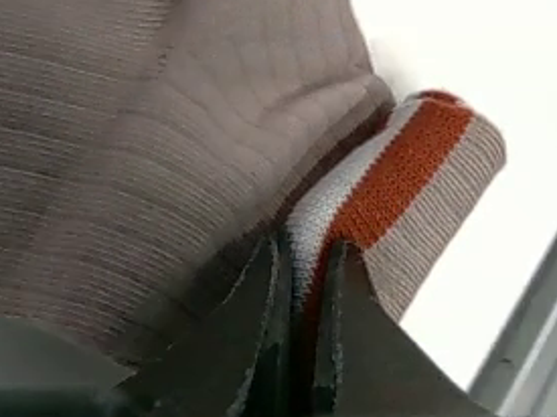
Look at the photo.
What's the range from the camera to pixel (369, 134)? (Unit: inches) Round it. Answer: 7
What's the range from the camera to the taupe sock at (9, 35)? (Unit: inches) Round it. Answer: 5
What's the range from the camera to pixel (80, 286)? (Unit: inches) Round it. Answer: 5
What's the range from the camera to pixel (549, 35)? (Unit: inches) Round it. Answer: 9
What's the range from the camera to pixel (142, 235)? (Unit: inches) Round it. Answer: 5
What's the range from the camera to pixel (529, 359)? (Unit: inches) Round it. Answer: 9
